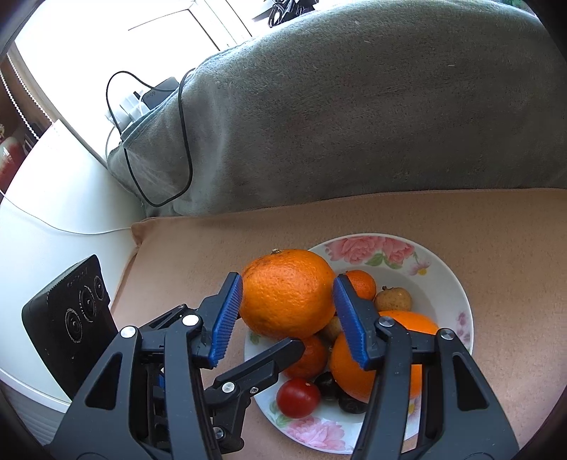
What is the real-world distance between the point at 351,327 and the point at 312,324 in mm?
44

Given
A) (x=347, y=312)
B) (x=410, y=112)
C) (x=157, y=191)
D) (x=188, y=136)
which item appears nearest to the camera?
(x=347, y=312)

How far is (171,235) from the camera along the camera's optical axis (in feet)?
1.29

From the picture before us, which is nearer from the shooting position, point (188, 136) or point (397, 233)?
point (397, 233)

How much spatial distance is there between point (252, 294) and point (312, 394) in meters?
0.08

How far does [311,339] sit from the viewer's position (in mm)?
145

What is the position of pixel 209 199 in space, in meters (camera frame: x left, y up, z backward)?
(0.099, 0.031, -0.277)

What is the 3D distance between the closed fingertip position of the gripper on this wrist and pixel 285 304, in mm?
15

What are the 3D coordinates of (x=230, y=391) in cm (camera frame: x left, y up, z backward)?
(2.7, -8.3, -8.2)

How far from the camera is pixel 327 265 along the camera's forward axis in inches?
5.50

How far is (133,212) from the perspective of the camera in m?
0.44

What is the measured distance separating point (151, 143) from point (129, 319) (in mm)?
336

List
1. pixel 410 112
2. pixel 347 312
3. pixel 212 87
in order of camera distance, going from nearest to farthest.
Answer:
pixel 347 312
pixel 410 112
pixel 212 87

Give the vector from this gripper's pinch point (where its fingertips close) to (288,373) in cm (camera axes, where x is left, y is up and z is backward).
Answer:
(-0.2, -7.6, -0.6)

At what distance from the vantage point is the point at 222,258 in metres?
0.28

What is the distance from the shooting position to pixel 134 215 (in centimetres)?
44.2

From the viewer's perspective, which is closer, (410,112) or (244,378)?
(244,378)

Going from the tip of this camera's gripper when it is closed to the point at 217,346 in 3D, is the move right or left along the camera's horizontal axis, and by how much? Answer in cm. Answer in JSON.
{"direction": "left", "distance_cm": 2.5}

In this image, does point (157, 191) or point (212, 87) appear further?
point (157, 191)

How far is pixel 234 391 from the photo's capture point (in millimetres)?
82

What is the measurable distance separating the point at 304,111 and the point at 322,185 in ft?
0.27

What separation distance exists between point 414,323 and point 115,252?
559 mm

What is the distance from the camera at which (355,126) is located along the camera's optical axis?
14.3 centimetres

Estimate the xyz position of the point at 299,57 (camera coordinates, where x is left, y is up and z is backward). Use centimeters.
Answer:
(-1.0, 10.8, -11.2)

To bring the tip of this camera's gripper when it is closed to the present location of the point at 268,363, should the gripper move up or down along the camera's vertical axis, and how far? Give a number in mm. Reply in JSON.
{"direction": "down", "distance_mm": 39}

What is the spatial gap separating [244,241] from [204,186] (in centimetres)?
8.9

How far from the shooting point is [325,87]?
4.90 inches
